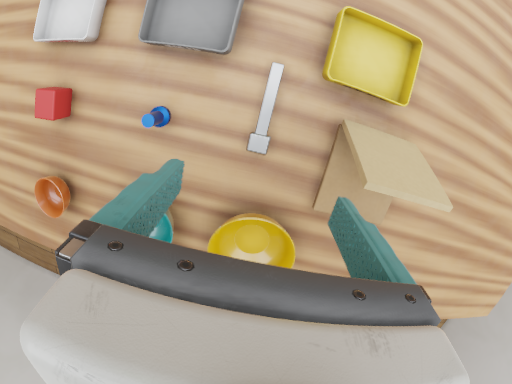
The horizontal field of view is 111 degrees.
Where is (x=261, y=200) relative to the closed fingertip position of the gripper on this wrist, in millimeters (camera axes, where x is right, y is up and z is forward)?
(6, -12, 235)

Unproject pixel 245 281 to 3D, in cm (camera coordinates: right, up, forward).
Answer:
(-0.3, -2.3, 6.7)

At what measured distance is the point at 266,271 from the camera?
7.3 cm

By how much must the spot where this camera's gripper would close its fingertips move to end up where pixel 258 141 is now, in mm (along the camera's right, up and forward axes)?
(1, 74, 189)

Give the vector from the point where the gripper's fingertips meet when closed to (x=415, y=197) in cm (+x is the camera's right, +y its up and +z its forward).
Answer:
(17.2, -0.5, 6.7)

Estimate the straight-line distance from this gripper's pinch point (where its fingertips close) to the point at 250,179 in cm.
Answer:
22.3

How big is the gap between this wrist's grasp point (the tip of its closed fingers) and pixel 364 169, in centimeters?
13.8

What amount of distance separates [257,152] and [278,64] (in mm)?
130

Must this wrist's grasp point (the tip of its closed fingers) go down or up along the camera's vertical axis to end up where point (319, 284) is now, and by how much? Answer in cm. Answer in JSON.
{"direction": "down", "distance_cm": 2.5}

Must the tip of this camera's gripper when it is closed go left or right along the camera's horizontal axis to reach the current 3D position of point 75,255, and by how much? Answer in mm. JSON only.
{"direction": "left", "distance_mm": 49}

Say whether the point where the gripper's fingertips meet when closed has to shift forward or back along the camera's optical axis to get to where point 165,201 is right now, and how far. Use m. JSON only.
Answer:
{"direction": "back", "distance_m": 0.038}

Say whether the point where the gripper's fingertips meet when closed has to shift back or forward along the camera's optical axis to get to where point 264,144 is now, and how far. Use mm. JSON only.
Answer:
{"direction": "forward", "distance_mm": 190}

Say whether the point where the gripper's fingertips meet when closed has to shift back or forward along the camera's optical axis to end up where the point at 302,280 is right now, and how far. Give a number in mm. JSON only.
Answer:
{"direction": "back", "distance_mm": 114}

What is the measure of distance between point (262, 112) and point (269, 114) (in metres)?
0.010

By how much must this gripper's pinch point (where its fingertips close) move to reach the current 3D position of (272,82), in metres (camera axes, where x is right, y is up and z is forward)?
(0.020, 0.152, 0.158)

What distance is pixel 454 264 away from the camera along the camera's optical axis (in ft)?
1.563

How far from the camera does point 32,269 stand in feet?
4.827

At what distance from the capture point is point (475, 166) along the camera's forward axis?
0.387 metres

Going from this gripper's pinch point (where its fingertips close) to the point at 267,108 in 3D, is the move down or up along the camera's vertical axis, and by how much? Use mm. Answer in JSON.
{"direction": "up", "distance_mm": 118}
